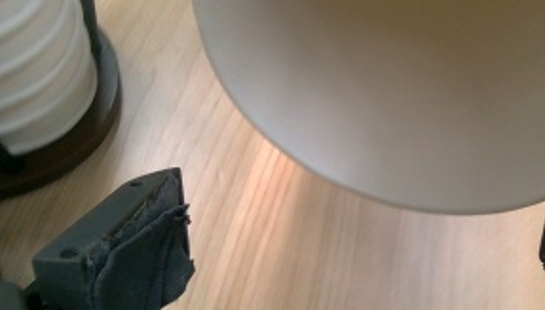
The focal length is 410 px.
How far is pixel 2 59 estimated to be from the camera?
136 millimetres

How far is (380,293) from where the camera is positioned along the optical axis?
0.599 feet

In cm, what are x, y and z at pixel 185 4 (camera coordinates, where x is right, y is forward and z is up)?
(-4.7, 24.2, 8.3)

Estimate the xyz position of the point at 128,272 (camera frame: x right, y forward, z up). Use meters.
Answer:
(-0.026, 0.077, -0.021)

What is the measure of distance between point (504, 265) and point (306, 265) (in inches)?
4.27

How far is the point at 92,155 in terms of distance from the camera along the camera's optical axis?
0.624ft

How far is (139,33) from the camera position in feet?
0.743

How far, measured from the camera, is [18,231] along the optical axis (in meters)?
0.170

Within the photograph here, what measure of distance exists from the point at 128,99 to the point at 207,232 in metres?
0.076

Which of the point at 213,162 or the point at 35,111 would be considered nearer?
the point at 35,111

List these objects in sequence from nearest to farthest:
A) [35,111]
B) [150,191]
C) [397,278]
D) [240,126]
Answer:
[150,191], [35,111], [397,278], [240,126]

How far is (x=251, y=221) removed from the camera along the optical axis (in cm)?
18.9

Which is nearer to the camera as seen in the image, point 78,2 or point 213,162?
point 78,2

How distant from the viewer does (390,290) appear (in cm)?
18.4

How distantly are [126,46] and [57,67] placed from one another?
2.63 inches

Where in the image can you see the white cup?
(451, 69)

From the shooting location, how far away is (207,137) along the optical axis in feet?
0.673

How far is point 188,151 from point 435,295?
136 mm
